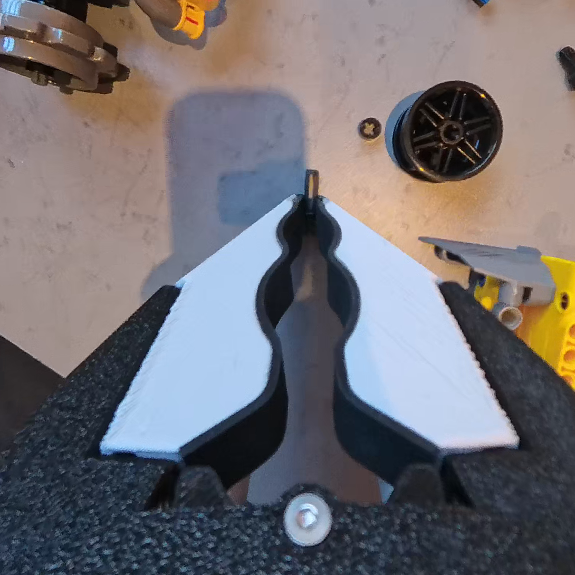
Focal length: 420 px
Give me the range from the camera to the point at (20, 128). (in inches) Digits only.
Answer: 5.9
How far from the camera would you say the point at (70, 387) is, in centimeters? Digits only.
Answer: 7.7
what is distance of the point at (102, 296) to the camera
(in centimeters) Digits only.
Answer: 16.3
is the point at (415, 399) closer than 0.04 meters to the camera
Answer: No
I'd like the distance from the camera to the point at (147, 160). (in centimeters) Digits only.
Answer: 15.1
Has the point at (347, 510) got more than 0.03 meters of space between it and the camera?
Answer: Yes
